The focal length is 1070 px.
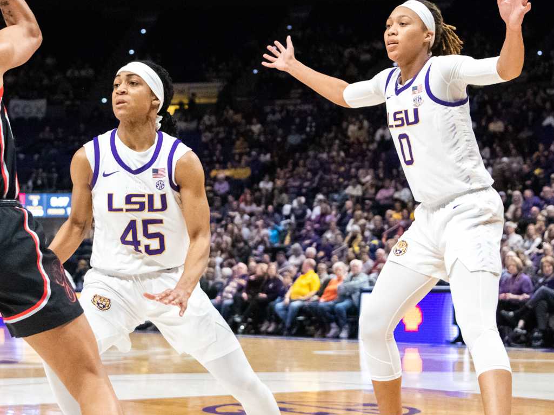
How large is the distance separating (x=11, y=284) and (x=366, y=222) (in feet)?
52.4

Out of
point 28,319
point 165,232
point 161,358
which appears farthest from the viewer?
point 161,358

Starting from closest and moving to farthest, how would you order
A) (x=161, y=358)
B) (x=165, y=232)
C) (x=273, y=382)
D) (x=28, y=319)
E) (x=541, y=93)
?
(x=28, y=319) < (x=165, y=232) < (x=273, y=382) < (x=161, y=358) < (x=541, y=93)

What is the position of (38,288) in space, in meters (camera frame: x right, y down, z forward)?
(-0.79, 0.27, 3.55)

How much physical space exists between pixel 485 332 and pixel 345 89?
5.09 feet

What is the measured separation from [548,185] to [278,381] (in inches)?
451

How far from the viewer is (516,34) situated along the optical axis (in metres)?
4.59

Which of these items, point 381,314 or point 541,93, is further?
point 541,93

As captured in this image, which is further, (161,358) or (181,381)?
(161,358)

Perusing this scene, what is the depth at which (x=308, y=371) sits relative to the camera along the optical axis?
429 inches

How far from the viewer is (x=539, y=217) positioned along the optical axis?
53.5ft

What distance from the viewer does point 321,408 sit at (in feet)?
25.6

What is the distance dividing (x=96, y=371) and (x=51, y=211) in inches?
916

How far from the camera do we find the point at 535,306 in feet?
48.5

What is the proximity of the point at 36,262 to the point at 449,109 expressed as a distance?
2.24 m

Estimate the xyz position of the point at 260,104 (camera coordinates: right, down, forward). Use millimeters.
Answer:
(-458, -2812, 29065)

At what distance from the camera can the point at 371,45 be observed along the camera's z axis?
29.0 m

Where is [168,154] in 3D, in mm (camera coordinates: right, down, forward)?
(-490, -242, 4828)

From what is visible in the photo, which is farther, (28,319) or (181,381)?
(181,381)

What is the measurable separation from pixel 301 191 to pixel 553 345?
1008 centimetres

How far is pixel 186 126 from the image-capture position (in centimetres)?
2952

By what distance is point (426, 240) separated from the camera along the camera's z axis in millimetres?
5033

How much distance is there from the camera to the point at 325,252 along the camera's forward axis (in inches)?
775
